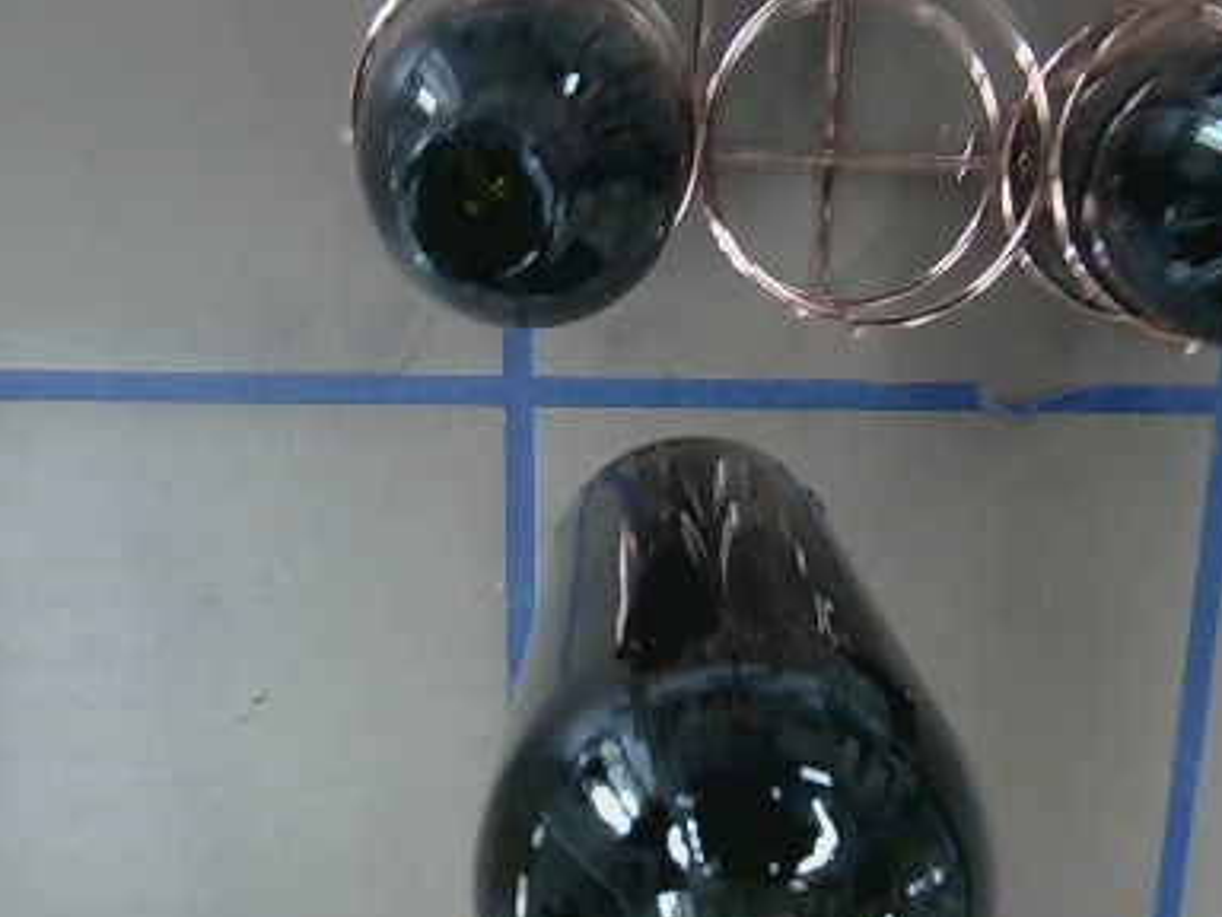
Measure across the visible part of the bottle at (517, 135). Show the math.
Physical size: about 7.3 cm
Edges: (354, 135), (692, 135)
Size in the image = 692 - 354 = 338 px
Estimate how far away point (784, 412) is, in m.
0.493
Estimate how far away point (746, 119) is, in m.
0.464
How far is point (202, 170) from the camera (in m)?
0.468
